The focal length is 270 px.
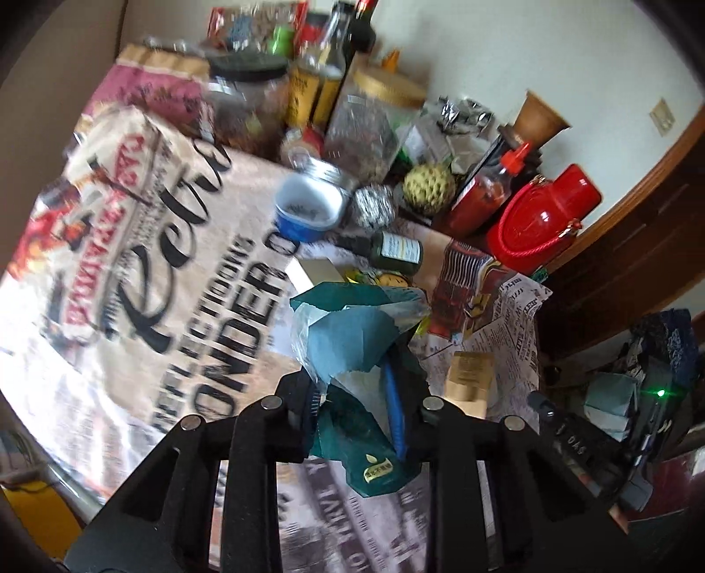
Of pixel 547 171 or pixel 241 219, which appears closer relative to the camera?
pixel 241 219

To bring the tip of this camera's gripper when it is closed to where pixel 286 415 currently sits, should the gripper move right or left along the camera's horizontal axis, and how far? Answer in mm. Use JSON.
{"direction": "left", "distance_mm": 20}

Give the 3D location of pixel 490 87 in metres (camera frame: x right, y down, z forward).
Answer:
(0.285, -0.409, 0.399)

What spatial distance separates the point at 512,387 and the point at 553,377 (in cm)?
135.6

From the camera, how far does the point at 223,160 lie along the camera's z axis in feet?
0.877

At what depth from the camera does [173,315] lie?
0.202 metres

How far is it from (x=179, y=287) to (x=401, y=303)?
0.678 feet

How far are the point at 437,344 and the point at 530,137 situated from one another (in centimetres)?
31.3

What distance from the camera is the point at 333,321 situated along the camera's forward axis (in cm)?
9.8

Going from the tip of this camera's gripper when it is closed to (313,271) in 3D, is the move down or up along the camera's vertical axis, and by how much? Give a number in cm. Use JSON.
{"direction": "up", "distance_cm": 4.6}

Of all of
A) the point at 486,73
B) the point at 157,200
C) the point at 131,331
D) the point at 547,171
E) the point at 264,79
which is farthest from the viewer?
the point at 547,171

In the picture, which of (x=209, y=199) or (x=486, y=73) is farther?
(x=486, y=73)

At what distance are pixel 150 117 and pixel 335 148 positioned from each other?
0.803 ft

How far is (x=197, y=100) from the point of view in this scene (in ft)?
0.869

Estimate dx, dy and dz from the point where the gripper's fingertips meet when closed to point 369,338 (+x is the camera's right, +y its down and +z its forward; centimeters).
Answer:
(0.6, -1.5, -3.5)

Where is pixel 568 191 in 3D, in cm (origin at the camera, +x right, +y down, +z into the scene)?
(26.0, -11.2, 23.6)

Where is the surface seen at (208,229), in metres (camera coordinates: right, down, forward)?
(-0.151, -0.057, 0.251)

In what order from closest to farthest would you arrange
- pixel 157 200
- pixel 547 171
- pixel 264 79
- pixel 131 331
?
pixel 131 331
pixel 264 79
pixel 157 200
pixel 547 171

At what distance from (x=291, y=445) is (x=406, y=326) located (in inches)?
2.61

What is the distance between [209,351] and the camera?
7.86 inches

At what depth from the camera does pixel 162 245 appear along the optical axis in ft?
0.738

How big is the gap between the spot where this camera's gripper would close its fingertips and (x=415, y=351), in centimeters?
14.8

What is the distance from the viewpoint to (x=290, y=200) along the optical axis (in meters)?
0.260

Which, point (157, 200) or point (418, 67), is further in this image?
point (418, 67)

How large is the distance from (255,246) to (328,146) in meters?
0.161

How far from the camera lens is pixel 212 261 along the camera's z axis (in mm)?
238

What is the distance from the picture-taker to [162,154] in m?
0.241
